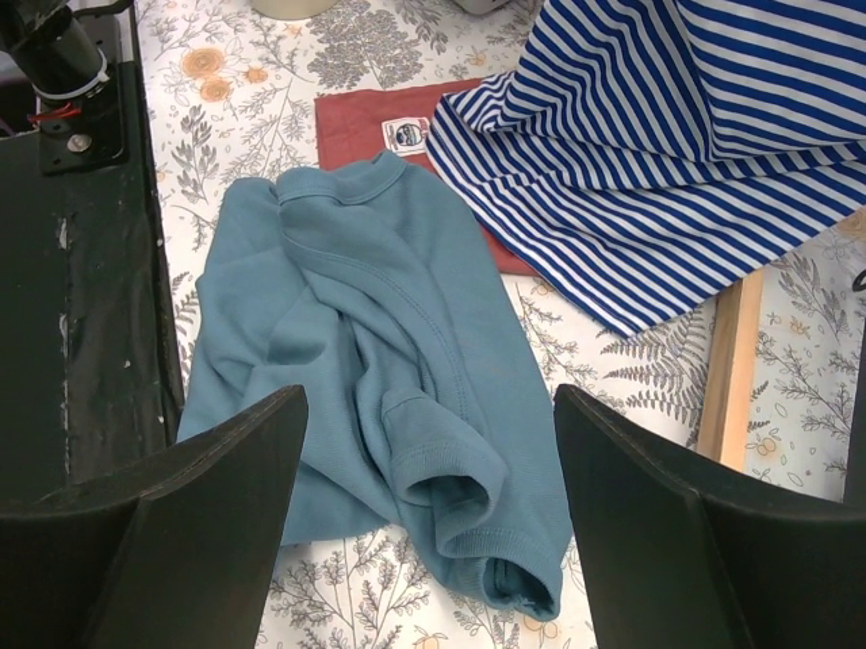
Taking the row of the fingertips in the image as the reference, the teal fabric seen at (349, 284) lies above it.
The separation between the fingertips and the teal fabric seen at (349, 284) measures 215mm.
